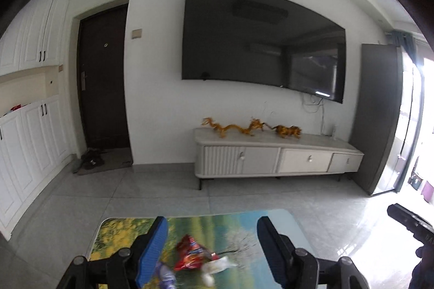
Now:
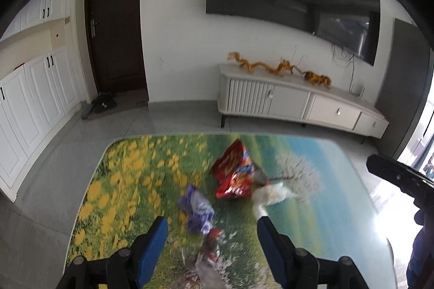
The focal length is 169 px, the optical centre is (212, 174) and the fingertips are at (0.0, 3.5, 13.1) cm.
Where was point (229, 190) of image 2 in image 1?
[184, 265]
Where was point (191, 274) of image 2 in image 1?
out of view
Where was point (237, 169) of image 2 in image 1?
[189, 252]
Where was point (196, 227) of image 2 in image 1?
[164, 288]
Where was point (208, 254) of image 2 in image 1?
out of view
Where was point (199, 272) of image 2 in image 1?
out of view
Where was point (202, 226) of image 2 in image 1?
[166, 287]
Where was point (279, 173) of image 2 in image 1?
[226, 248]
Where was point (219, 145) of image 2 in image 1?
[183, 228]
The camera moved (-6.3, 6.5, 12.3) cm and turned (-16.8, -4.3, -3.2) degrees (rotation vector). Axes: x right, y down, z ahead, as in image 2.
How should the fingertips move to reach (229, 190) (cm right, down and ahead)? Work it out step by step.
Same point in image 1: (184, 265)
Lens distortion: too large to triangulate
Estimated depth ≈ 22.4 cm
Right of the camera = (x - centre x) * depth / focal length = (229 - 212) * 22.4 / 169 = 2.3 cm
Down from the camera = (y - centre y) * depth / focal length = (190 - 174) * 22.4 / 169 = 2.1 cm
From the fingertips = (right, down, depth) - fingertips = (2.3, 2.1, 22.4) - (0.0, 3.5, 13.1) = (2.3, -1.4, 9.3) cm
Between the fingers? no
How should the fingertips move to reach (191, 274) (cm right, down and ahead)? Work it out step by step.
Same point in image 1: out of view, so can't triangulate
Estimated depth ≈ 16.4 cm
Right of the camera ≈ -2.4 cm
Down from the camera ≈ 11.2 cm
From the fingertips = (right, down, depth) - fingertips = (-2.4, 11.2, 16.4) - (0.0, 3.5, 13.1) = (-2.4, 7.7, 3.3) cm
Between the fingers? no
